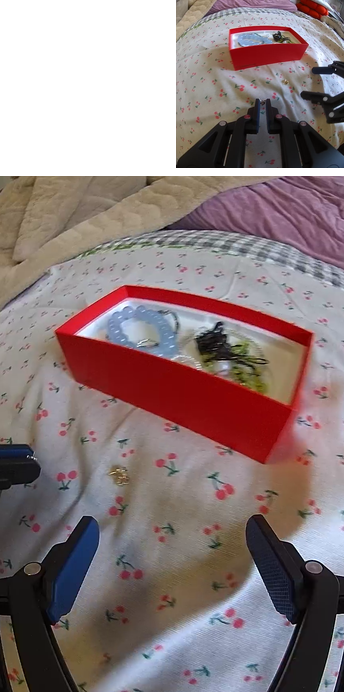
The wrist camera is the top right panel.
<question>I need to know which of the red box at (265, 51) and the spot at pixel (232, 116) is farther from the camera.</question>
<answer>The red box at (265, 51) is further.</answer>
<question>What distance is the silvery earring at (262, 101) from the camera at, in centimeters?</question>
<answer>Estimated at 13.9 cm.</answer>
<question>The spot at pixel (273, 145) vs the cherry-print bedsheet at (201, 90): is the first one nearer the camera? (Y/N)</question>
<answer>Y</answer>
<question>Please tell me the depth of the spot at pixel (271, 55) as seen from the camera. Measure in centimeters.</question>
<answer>Looks like 15.4 cm.</answer>
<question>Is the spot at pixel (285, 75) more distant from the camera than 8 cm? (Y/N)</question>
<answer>Y</answer>
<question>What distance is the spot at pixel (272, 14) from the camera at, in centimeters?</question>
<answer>It's 28.3 cm away.</answer>
